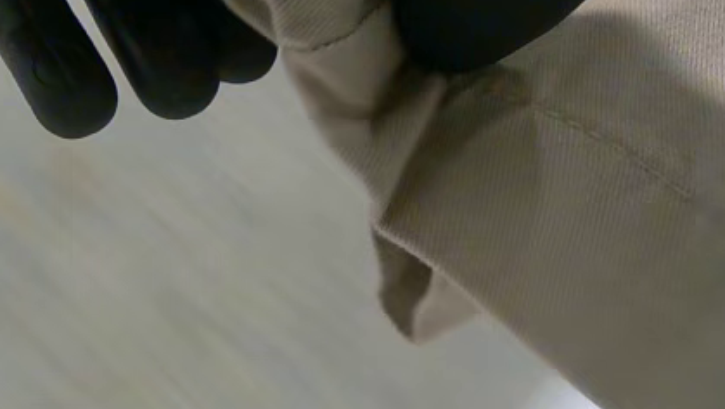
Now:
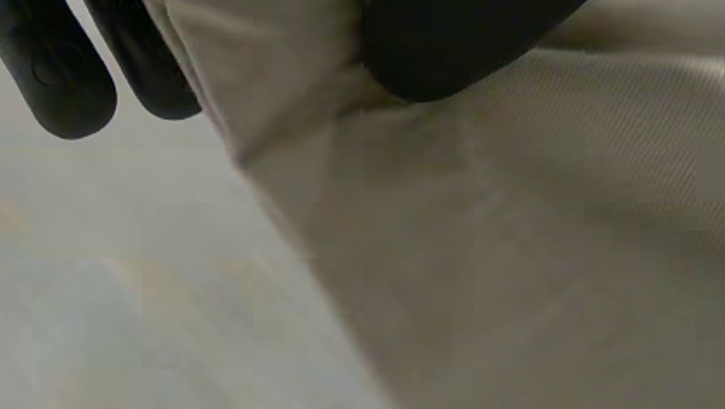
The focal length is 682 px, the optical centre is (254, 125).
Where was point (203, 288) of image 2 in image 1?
[38, 183]
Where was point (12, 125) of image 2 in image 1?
out of view
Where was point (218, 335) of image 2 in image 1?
[54, 227]
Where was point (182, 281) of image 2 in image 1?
[17, 177]
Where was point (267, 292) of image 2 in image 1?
[102, 185]
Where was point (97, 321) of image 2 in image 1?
out of view
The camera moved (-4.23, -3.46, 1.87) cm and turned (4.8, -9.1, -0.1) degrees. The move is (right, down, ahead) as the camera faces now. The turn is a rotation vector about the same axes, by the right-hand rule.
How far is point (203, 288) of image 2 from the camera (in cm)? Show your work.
Same point in image 1: (38, 183)
Lens distortion: small
Without the rotation = (38, 183) rotated by (-4.8, 9.1, 0.1) degrees = (151, 238)
Parallax in x = 151 - 203 = -52 px
Pixels from centre = 151 - 254 = -103 px
Depth = (focal length * move right - pixels from centre * move ahead) / parallax = (682 * (-4.23) - (-103) * 1.87) / (-52) = (-2884.86 - (-192.61)) / (-52) = -2692.25 / (-52) = 51.8 cm
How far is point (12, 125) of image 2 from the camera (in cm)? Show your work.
Same point in image 1: out of view, so can't triangulate
Depth ≈ 55.5 cm
